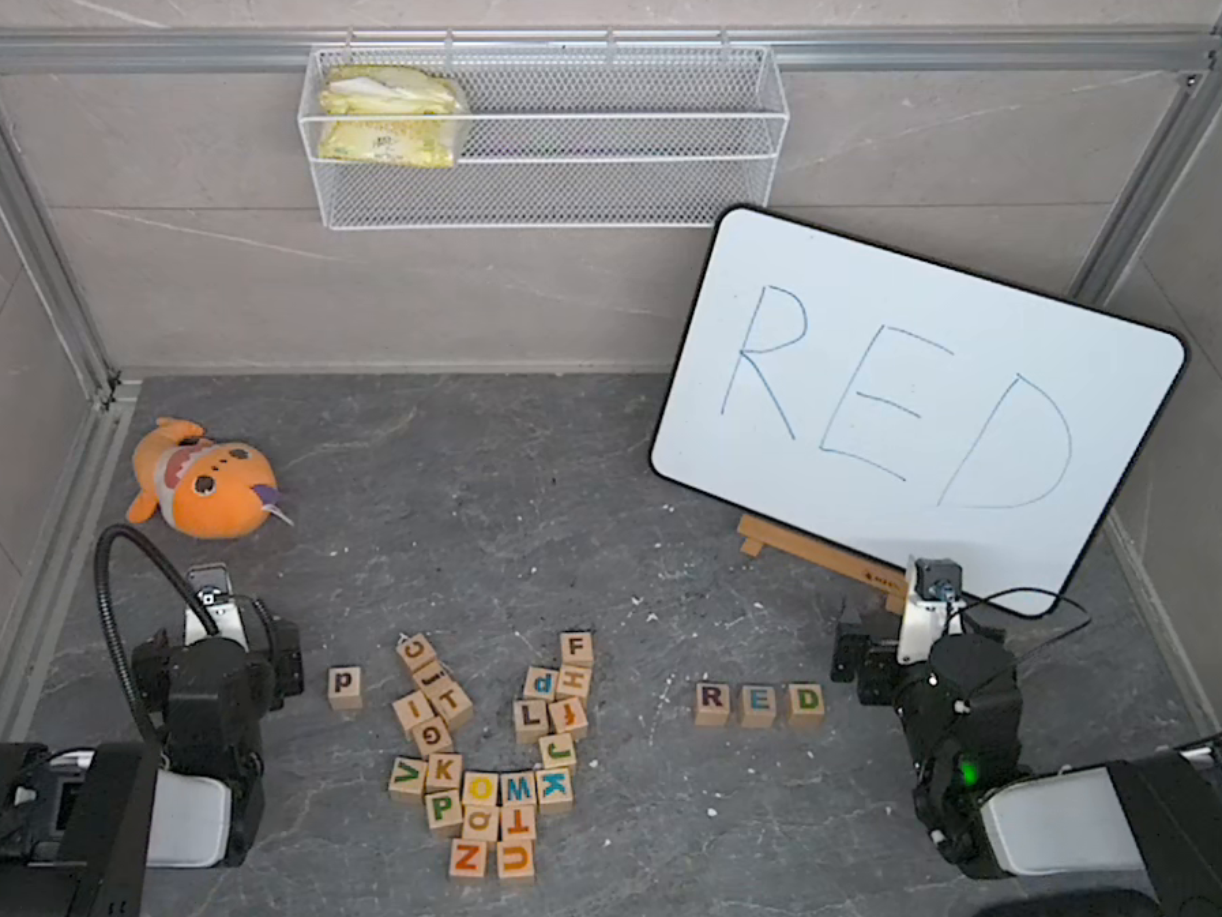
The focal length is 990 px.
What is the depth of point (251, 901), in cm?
84.3
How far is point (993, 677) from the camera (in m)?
0.676
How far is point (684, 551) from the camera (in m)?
1.067
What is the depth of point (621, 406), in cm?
120.2
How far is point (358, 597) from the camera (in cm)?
103.2
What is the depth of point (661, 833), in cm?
87.6
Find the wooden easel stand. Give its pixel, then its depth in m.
(756, 534), 1.035 m
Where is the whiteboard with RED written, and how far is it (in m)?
(890, 403), 0.946 m
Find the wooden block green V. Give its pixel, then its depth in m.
(406, 775), 0.881 m
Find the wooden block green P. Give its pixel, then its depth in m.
(444, 810), 0.862 m
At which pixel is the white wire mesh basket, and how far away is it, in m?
(382, 157), 0.881 m
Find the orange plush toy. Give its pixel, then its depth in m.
(198, 484), 1.014 m
